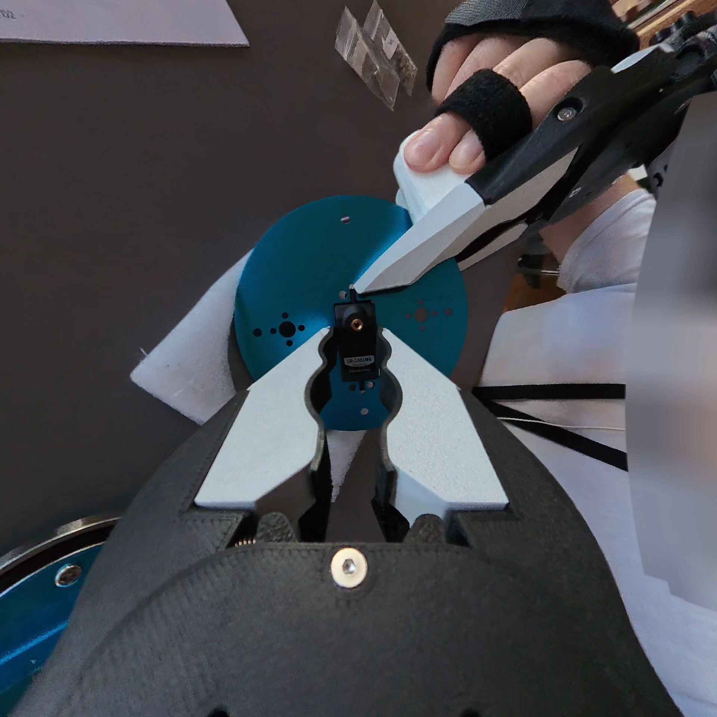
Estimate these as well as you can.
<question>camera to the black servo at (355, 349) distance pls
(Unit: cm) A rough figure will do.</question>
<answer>15 centimeters from the camera.</answer>
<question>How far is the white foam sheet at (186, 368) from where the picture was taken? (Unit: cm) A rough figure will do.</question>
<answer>Depth: 13 centimeters.</answer>
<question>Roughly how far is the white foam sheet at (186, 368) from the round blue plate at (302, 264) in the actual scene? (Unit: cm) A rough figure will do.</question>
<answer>Around 7 centimeters, point to point.</answer>
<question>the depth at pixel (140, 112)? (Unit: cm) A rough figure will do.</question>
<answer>13 centimeters or so.</answer>
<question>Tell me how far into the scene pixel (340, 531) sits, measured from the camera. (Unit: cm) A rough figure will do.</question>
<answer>I'd say 19 centimeters.</answer>
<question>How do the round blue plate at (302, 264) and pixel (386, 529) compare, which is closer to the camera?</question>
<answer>The closer one is the round blue plate at (302, 264).</answer>
